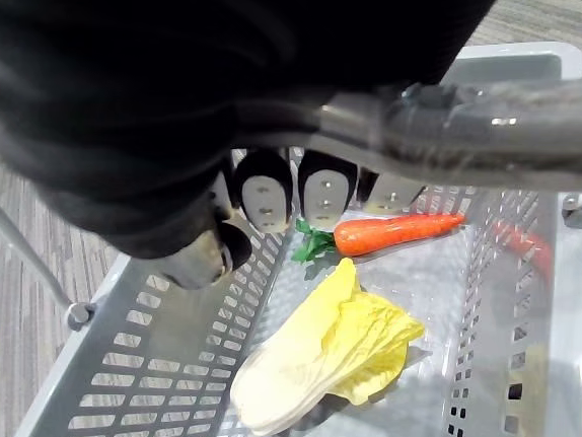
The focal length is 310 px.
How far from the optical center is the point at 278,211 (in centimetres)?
9.9

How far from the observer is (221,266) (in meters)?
0.095

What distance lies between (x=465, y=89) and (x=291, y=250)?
339 mm

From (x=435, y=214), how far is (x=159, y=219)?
333mm

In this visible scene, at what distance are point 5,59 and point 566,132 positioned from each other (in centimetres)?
8.4

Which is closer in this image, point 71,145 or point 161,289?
point 71,145

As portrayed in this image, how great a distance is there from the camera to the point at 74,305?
188 millimetres

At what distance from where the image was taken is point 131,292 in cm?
20.3

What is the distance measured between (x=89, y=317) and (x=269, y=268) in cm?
20.7

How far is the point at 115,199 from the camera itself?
55 millimetres

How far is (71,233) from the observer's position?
0.904 meters

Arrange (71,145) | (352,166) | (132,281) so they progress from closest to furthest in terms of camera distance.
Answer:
1. (71,145)
2. (352,166)
3. (132,281)

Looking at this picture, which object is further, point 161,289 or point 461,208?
point 461,208

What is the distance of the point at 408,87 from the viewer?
0.064 m

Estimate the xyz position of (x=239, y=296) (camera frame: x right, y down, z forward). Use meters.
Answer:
(-0.054, 0.083, 0.318)

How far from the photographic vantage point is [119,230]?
6.1cm

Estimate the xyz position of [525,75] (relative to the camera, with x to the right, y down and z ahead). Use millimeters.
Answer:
(162, -99, 227)

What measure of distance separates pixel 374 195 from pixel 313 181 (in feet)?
0.065

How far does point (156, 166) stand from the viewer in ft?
0.174

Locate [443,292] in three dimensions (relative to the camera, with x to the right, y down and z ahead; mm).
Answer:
(154, 75, 316)

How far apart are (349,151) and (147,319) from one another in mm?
217

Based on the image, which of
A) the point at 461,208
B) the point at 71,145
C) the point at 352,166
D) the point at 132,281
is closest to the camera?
the point at 71,145
